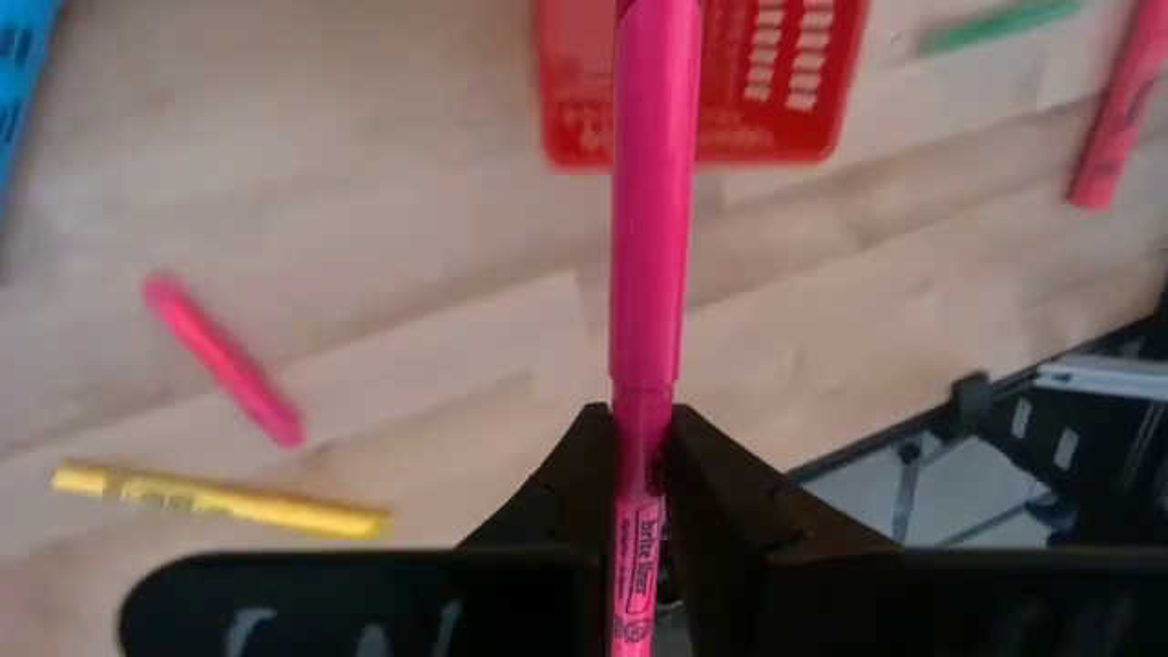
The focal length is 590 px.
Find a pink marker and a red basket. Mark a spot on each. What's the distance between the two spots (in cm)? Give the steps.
Pink marker: at (238, 373), depth ≈ 23.9 cm
Red basket: at (780, 44), depth ≈ 22.9 cm
Difference across the image ≈ 25.3 cm
Depth difference = 23.9 - 22.9 = 1.0 cm
Straight-line distance = √(difference across the image² + depth difference²) = √(25.3² + 1.0²) = 25.3 cm
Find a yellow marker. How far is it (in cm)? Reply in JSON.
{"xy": [334, 521], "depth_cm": 28.7}
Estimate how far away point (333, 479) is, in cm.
28.4
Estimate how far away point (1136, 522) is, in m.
0.551
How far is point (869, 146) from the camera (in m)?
0.294
